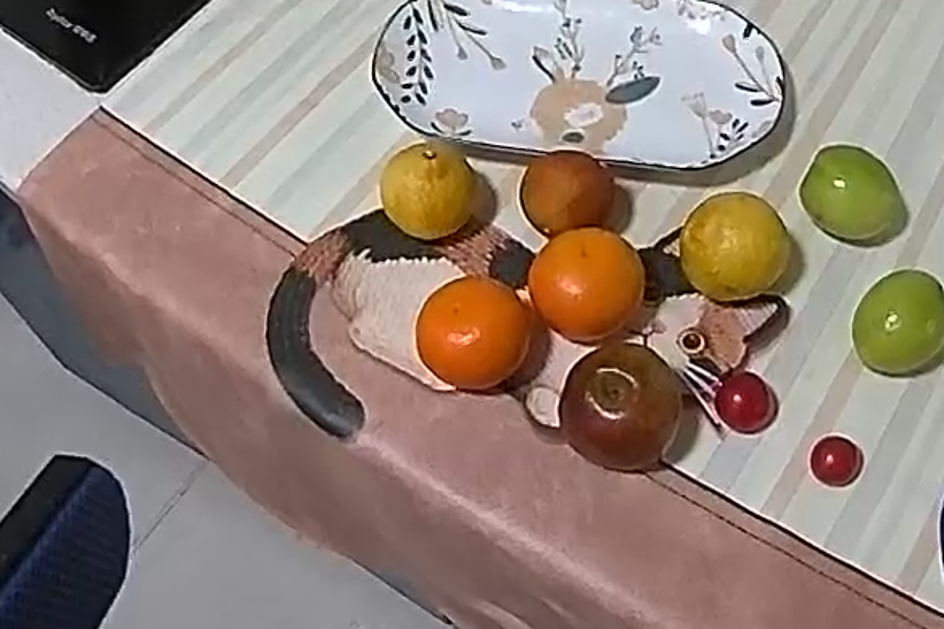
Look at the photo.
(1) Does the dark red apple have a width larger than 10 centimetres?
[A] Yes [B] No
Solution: B
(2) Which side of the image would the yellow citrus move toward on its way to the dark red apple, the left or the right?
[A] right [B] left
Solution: A
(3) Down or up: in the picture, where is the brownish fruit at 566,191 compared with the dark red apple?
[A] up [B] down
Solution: A
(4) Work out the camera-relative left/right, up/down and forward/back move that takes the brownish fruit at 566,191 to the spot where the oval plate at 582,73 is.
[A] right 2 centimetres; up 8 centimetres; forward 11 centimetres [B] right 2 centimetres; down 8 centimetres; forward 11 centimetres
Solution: A
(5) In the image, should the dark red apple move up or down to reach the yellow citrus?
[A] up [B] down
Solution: A
